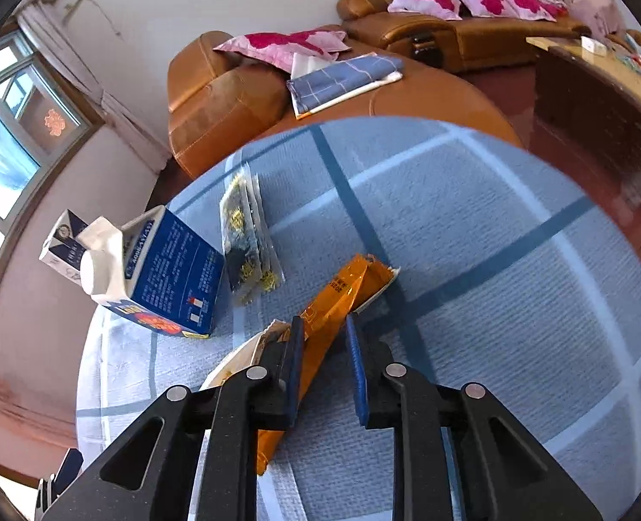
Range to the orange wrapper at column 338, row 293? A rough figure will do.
The distance from the camera to the orange wrapper at column 338, row 293 is 13 centimetres.

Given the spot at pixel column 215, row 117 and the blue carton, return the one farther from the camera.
In this photo, of the spot at pixel column 215, row 117 and the blue carton, the more distant one is the spot at pixel column 215, row 117.

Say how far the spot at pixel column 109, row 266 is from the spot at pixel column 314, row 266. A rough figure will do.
The real-world distance between the spot at pixel column 109, row 266 and the spot at pixel column 314, row 266 is approximately 14 centimetres.

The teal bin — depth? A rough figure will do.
I don't see any teal bin in this image.

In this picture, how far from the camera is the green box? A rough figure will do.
This photo doesn't show any green box.

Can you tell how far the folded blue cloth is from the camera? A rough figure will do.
Measured from the camera, the folded blue cloth is 72 centimetres away.

